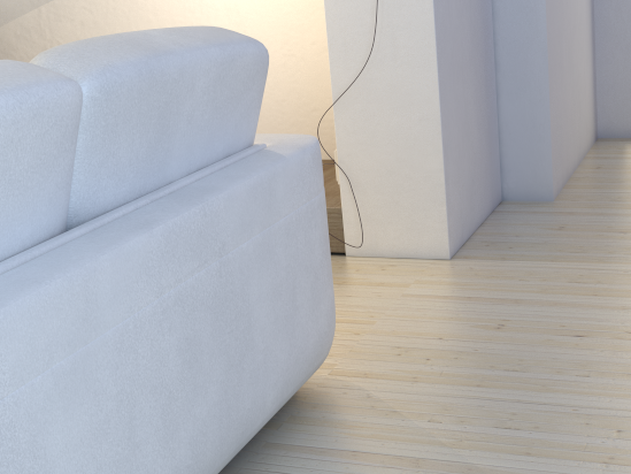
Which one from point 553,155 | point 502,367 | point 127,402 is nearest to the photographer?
point 127,402

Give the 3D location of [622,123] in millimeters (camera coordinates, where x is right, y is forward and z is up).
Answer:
(1440, 4694, 530)

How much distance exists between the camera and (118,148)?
67.3 inches

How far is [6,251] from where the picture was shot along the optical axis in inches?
59.4

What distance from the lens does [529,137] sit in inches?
146

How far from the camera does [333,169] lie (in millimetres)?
3841

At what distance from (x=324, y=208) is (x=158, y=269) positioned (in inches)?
27.2

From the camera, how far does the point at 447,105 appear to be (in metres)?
3.12

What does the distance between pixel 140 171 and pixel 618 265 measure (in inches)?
66.7

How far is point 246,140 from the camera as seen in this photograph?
2.17 m

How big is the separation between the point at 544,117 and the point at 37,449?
2665 millimetres

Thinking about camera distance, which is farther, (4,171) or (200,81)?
(200,81)

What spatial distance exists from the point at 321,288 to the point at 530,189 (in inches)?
68.4

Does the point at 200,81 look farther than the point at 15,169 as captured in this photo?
Yes

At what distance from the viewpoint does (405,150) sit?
3130 millimetres

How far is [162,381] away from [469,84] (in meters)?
1.99

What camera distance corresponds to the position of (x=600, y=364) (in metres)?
2.33

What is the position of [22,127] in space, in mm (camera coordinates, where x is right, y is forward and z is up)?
(-410, 1445, 154)

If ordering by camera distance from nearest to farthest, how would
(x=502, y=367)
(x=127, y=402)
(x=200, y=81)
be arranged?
(x=127, y=402)
(x=200, y=81)
(x=502, y=367)

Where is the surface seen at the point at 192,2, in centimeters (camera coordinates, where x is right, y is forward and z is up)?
(-49, 407, 94)

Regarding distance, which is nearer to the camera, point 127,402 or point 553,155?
point 127,402

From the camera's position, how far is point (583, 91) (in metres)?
4.33

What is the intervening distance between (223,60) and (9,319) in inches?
31.3
